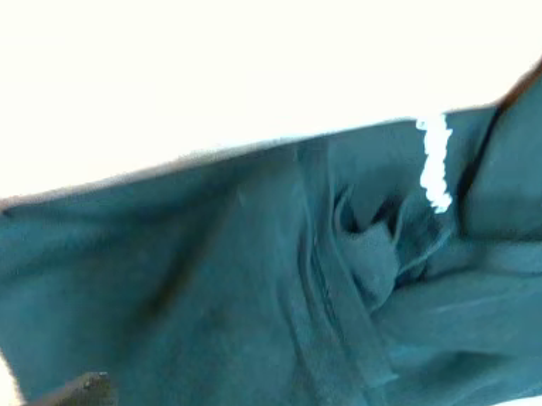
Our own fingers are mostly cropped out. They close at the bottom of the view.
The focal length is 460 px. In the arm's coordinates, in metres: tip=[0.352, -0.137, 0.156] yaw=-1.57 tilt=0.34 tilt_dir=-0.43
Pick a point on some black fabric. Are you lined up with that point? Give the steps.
Black fabric: pixel (300, 311)
Where the gripper would land: (296, 262)
Offset right in the image: about 0.002 m
Offset up in the image: about -0.025 m
Image right, in the arm's axes = (cos(yaw), sin(yaw)) = (cos(-1.57), sin(-1.57)) = (0.001, -1.000)
Image up, in the arm's axes = (-sin(yaw), cos(yaw)) = (1.000, 0.001)
Move = offset right * image right + offset up * image up = 0.002 * (0.001, -1.000) + (-0.025) * (1.000, 0.001) = (-0.025, -0.002) m
Target = tip + move = (0.352, -0.137) + (-0.025, -0.002) = (0.327, -0.139) m
Length of the move = sqrt((-0.025)^2 + (-0.002)^2) = 0.025 m
Lined up (within 0.02 m)? 0.025 >= 0.02, so no
